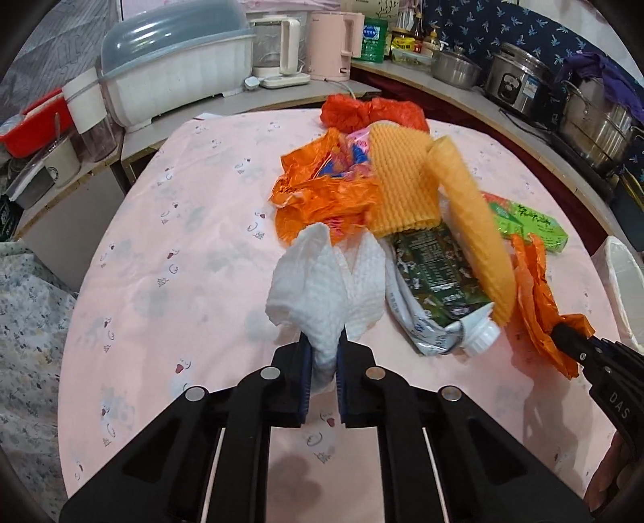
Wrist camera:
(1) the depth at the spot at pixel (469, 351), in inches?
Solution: About 5.2 in.
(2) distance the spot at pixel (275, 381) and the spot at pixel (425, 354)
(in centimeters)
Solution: The distance is about 11.6 cm.
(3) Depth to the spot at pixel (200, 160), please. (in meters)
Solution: Looks like 0.278 m.
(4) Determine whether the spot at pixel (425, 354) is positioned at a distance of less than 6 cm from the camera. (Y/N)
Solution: N
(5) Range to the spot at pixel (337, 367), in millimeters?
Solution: Close to 86 mm.
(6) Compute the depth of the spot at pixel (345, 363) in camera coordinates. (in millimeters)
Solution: About 85 mm from the camera.
